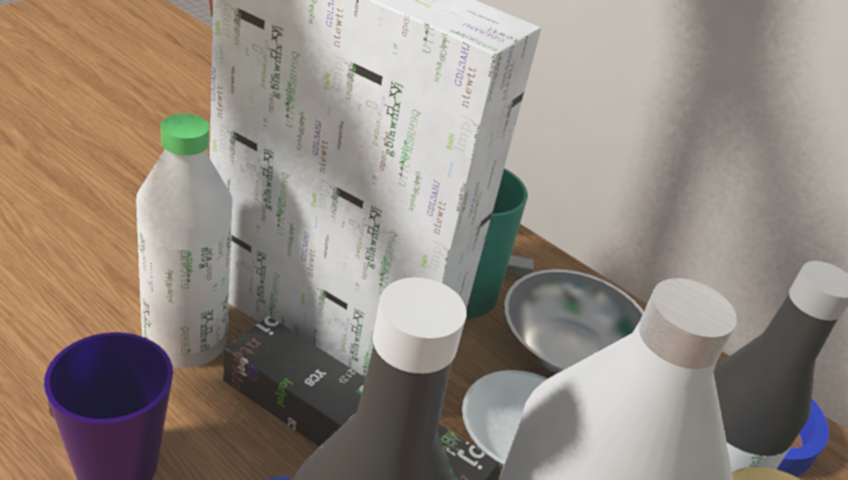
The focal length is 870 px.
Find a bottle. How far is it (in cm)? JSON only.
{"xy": [185, 246], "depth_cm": 58.0}
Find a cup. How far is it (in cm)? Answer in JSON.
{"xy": [109, 392], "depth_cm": 56.9}
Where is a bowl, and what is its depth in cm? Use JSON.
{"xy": [566, 317], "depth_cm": 76.1}
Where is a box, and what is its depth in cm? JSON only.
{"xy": [359, 151], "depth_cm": 55.4}
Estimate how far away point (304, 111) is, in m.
0.565
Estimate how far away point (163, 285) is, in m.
0.601
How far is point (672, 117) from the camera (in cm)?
111.3
